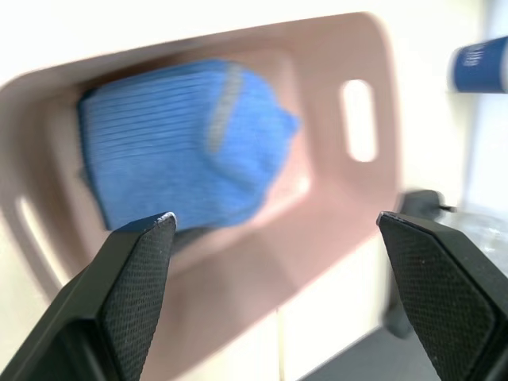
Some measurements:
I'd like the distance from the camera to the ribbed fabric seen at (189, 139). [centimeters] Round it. 17 cm
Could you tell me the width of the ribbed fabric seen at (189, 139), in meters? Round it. 0.12 m
